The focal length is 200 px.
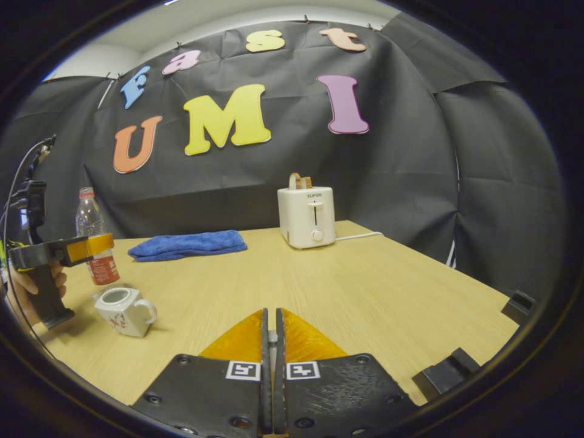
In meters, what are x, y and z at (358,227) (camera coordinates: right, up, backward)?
(0.231, -0.033, -0.648)

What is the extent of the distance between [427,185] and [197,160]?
0.886 meters

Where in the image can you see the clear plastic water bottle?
(90, 219)

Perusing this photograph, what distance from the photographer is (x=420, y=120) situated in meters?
0.555

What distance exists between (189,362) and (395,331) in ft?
0.693

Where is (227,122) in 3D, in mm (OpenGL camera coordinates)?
(-240, 427, -641)

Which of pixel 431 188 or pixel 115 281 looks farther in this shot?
pixel 431 188

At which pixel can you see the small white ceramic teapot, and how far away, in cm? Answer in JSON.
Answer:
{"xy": [125, 310], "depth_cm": 13.0}

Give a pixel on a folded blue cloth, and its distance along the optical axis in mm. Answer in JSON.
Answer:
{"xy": [190, 244], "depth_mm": 475}

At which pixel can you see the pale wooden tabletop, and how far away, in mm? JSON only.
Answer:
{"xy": [369, 286], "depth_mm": 284}

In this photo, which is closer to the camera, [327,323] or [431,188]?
[327,323]

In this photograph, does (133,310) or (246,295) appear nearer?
(133,310)

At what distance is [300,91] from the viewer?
607 millimetres

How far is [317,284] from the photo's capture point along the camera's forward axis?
306 millimetres

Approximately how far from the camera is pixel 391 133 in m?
0.598

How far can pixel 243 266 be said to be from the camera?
0.400 meters

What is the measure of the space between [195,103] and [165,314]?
0.874 m

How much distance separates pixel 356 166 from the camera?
0.656 meters

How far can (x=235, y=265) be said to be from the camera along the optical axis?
1.332 ft

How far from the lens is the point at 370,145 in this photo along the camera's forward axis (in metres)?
0.624

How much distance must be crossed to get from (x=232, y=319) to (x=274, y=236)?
417 millimetres
